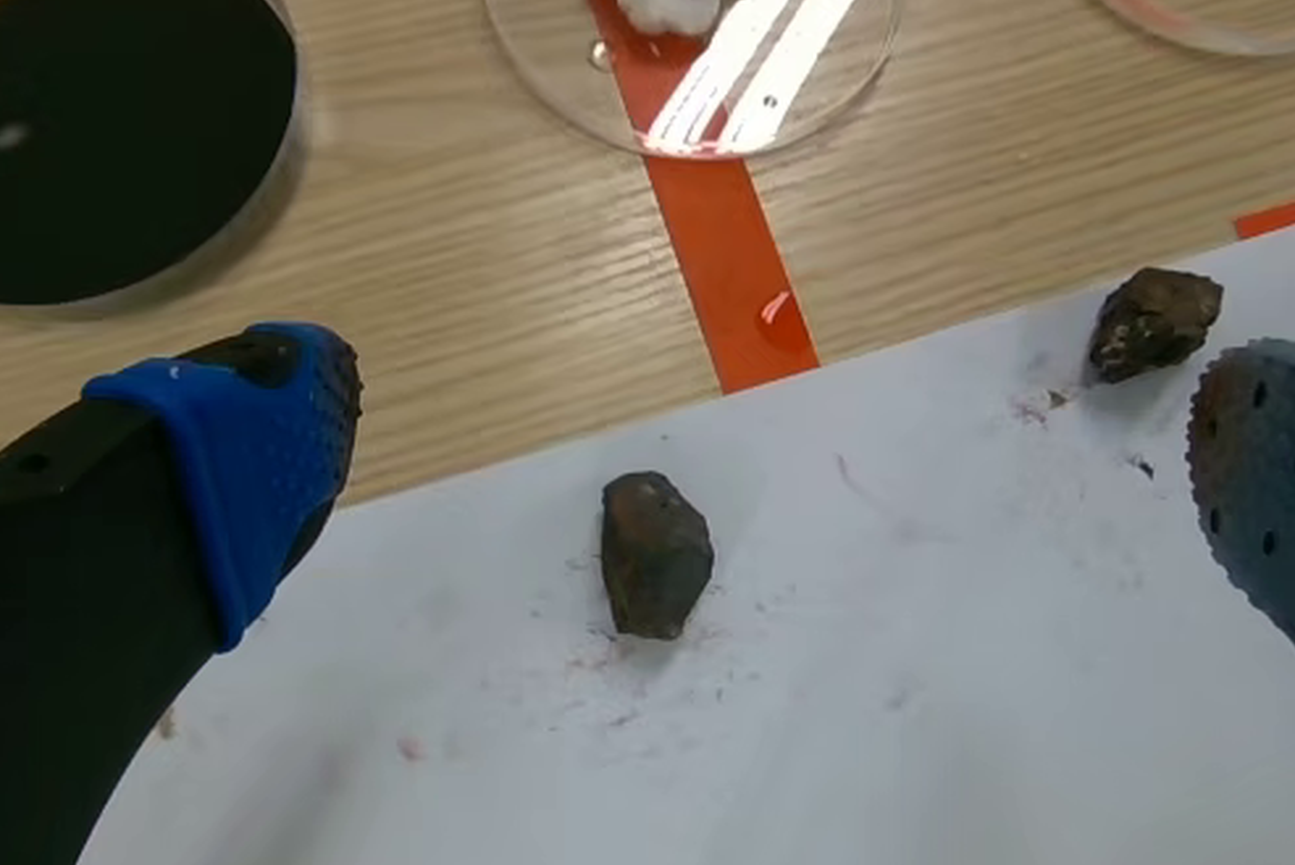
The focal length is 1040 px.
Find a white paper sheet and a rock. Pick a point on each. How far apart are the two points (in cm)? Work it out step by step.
White paper sheet: at (973, 726), depth ≈ 18.7 cm
Rock: at (658, 550), depth ≈ 17.0 cm
Gap across the image ≈ 6.7 cm
Depth gap = 18.7 - 17.0 = 1.7 cm
Straight-line distance = √(gap across the image² + depth gap²) = √(6.7² + 1.7²) = 6.9 cm
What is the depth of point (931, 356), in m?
0.206
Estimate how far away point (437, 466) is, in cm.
19.4
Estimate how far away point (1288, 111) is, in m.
0.229
